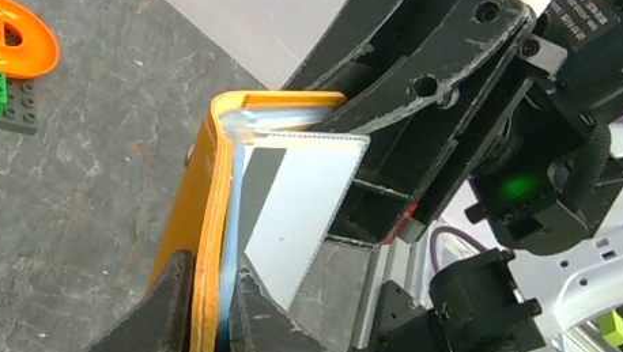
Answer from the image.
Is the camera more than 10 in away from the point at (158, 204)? yes
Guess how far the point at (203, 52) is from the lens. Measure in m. It's roughly 0.701 m from the lens.
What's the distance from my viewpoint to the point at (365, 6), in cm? The depth is 21.9 cm.
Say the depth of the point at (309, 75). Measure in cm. 20.7 cm.
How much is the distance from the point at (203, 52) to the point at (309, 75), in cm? ~52.4 cm
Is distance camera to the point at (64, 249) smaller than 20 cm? no
